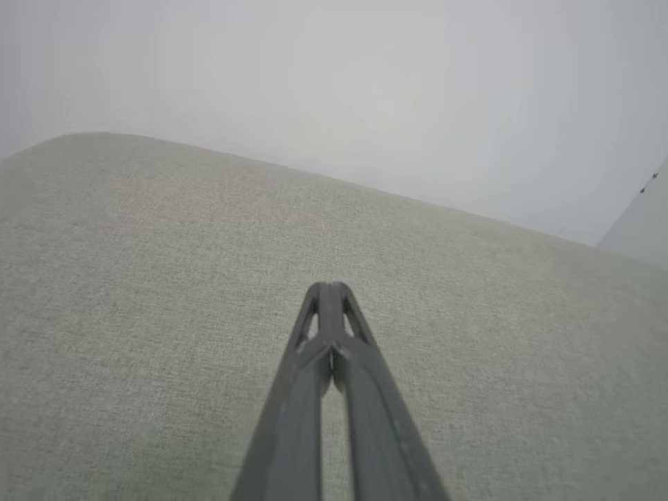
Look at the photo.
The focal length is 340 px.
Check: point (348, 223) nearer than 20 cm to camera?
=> no
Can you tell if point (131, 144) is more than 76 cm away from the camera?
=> no
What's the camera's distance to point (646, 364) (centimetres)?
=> 31.3 cm
